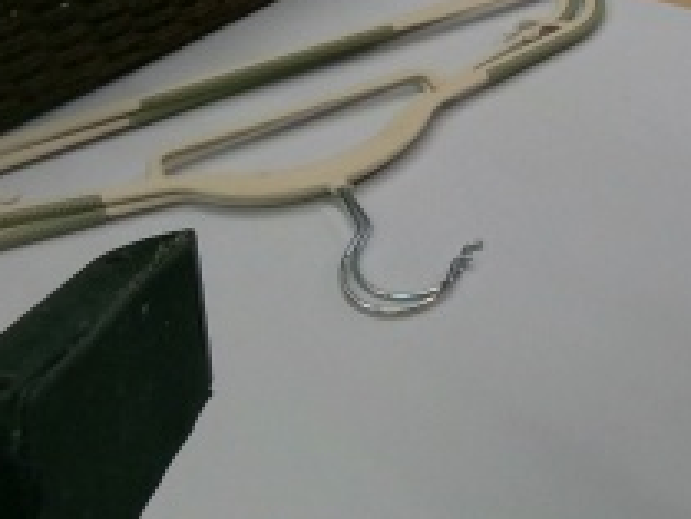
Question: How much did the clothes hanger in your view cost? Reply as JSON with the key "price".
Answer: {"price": "can't tell from the photo"}

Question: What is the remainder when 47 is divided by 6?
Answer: It is 5

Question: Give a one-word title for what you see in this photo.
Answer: Hanger

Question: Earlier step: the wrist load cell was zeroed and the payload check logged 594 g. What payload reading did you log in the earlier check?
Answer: The payload check logged 594 g.

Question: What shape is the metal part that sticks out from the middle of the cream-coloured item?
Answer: A curved, open hook

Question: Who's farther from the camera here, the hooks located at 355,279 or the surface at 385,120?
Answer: The surface at 385,120 sits farther back.

